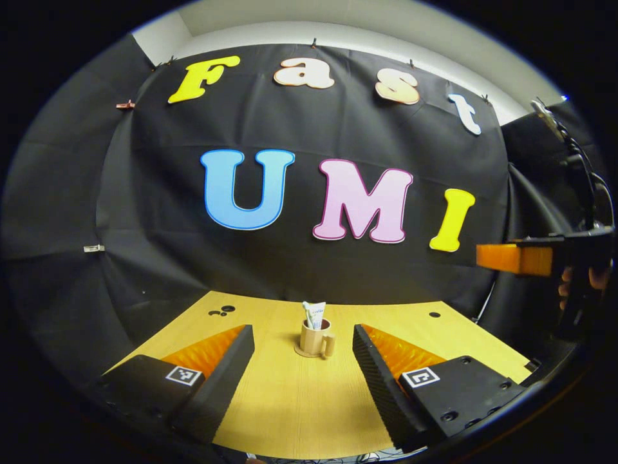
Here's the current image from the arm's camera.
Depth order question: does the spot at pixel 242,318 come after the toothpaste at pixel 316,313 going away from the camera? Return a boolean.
true
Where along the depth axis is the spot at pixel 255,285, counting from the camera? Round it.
0.77 m
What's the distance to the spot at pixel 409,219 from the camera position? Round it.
0.72 m
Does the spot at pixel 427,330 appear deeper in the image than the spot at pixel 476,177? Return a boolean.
false
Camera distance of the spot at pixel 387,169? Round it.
0.69 m
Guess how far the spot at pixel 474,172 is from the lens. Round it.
0.69 m
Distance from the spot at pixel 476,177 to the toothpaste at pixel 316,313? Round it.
0.95 m
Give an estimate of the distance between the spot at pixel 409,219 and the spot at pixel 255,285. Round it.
0.67 m
